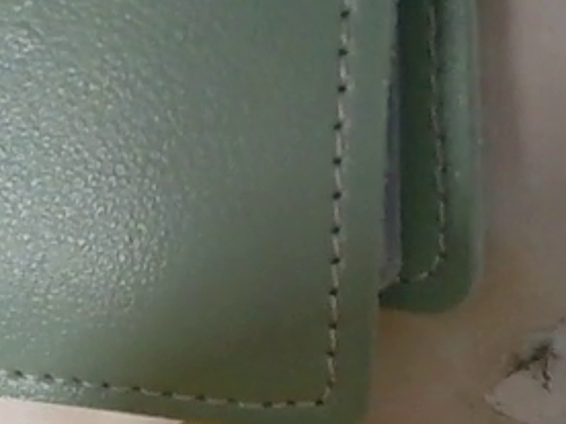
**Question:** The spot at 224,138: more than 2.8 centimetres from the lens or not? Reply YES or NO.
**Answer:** YES

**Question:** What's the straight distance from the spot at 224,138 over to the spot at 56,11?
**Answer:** 1.7 centimetres

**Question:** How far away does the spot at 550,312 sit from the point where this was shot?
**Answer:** 7.9 centimetres

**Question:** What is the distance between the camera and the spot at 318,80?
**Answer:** 6.3 centimetres

